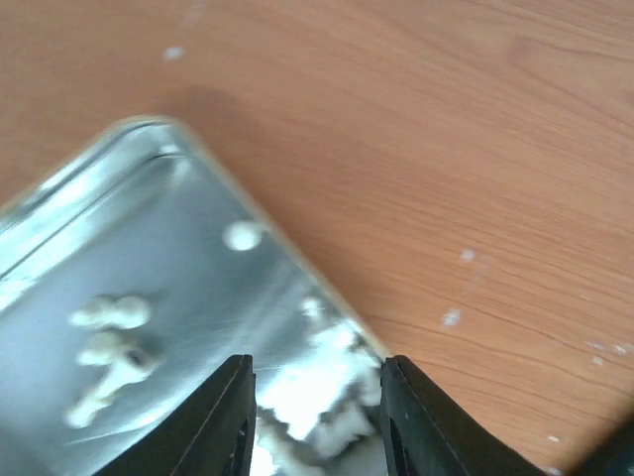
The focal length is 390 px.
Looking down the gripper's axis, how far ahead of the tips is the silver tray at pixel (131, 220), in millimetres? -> Approximately 112 millimetres.
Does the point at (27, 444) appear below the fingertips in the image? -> Yes.
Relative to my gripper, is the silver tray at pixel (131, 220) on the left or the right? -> Left.
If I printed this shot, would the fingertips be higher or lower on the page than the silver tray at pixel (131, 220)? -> Lower.
